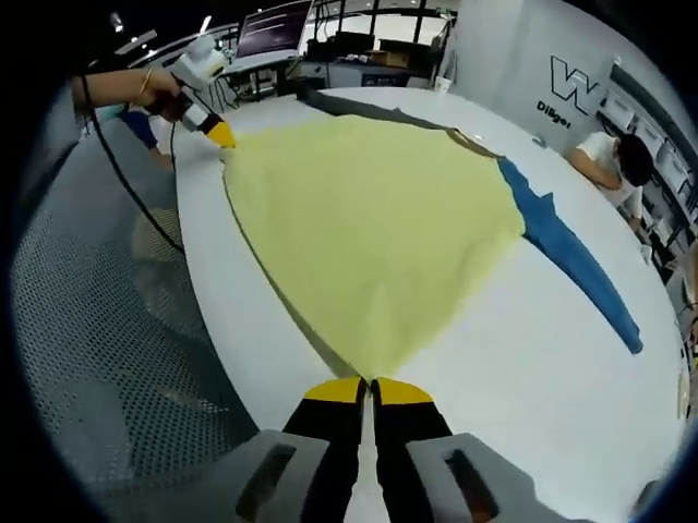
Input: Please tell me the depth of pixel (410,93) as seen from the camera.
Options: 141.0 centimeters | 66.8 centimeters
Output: 66.8 centimeters
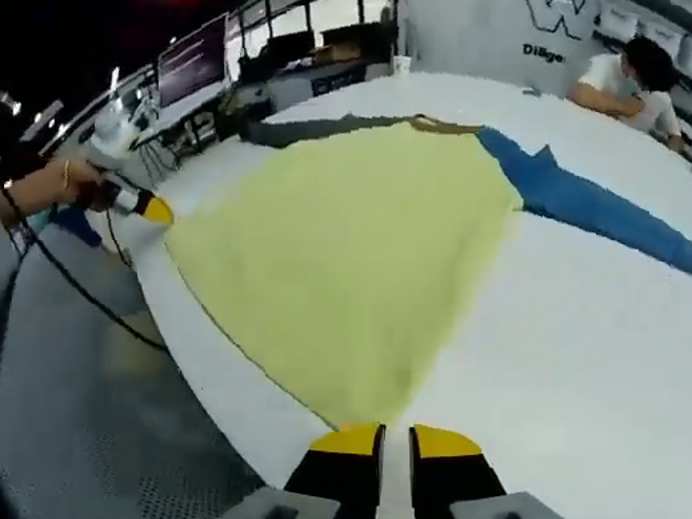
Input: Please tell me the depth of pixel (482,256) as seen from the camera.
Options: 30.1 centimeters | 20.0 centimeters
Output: 20.0 centimeters
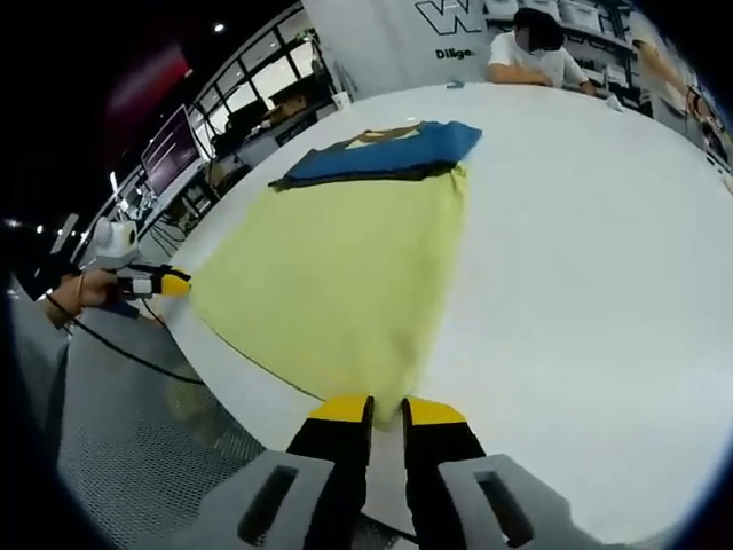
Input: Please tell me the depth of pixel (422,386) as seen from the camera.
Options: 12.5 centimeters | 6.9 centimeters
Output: 12.5 centimeters
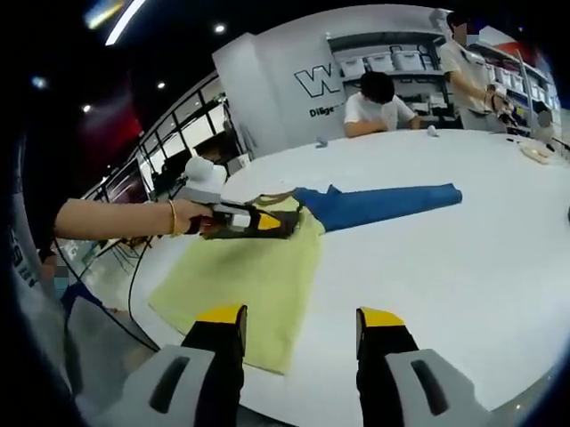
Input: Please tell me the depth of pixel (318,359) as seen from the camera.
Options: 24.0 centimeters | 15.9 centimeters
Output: 15.9 centimeters
